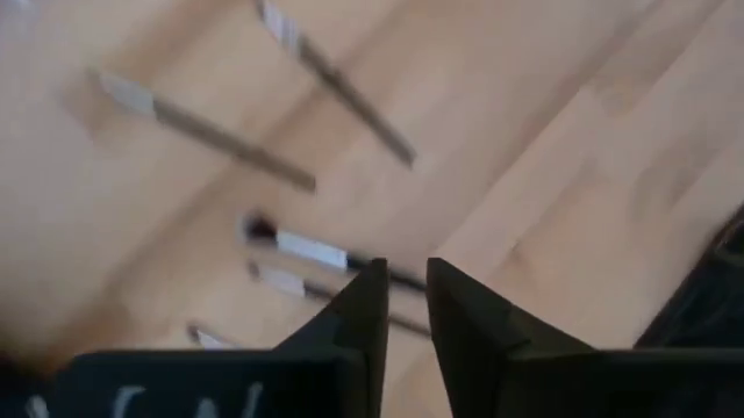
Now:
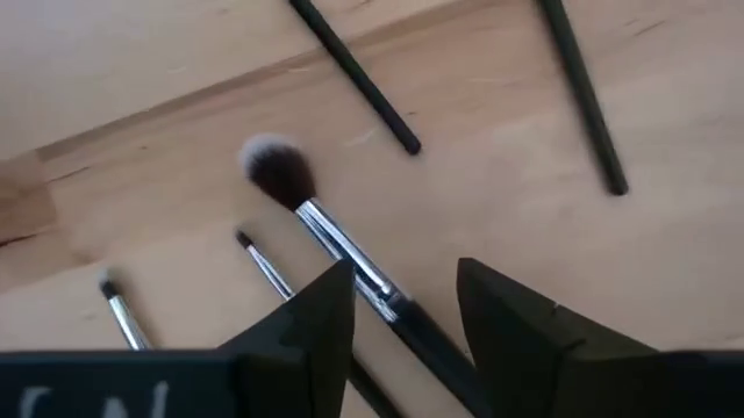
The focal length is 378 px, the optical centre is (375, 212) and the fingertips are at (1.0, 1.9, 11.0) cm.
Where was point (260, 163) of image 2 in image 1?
[251, 224]
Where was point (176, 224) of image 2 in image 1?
[212, 280]
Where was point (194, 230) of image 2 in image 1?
[224, 277]
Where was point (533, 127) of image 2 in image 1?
[358, 148]
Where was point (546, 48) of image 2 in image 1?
[346, 106]
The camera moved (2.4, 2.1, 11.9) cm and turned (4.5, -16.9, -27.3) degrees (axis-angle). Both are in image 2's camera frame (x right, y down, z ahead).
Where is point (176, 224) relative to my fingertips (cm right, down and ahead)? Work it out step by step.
Same point in image 1: (212, 280)
Lens distortion: small
Without the rotation = (212, 280) rotated by (-4.5, 16.9, 27.3) degrees = (310, 251)
Parallax in x = 310 − 176 = 134 px
Pixels from centre = 310 − 375 = -65 px
Depth = (focal length × move right − pixels from centre × move ahead) / parallax = (378 × 2.4 − (-65) × 11.9) / 134 = (907.2 − (-773.5)) / 134 = 1680.7 / 134 = 12.5 cm
Right of the camera = (x − centre x) × depth / focal length = (176 − 375) × 12.5 / 378 = -6.6 cm
Down from the camera = (y − centre y) × depth / focal length = (224 − 212) × 12.5 / 378 = 0.4 cm
From the fingertips = (right, down, depth) − fingertips = (-6.6, 0.4, 12.5) − (1.0, 1.9, 11.0) = (-7.6, -1.5, 1.5) cm
If I closed now, would that point be between the fingertips? no
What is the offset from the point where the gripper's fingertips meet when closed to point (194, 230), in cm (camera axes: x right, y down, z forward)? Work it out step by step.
Same point in image 1: (224, 277)
Lens distortion: small
Without the rotation = (224, 277) rotated by (-4.5, 16.9, 27.3) degrees = (320, 254)
Parallax in x = 320 − 194 = 126 px
Pixels from centre = 320 − 375 = -55 px
Depth = (focal length × move right − pixels from centre × move ahead) / parallax = (378 × 2.4 − (-55) × 11.9) / 126 = (907.2 − (-654.5)) / 126 = 1561.7 / 126 = 12.4 cm
Right of the camera = (x − centre x) × depth / focal length = (194 − 375) × 12.4 / 378 = -5.9 cm
Down from the camera = (y − centre y) × depth / focal length = (230 − 212) × 12.4 / 378 = 0.6 cm
From the fingertips = (right, down, depth) − fingertips = (-5.9, 0.6, 12.4) − (1.0, 1.9, 11.0) = (-6.9, -1.3, 1.4) cm
If I closed now, would that point be between the fingertips? no
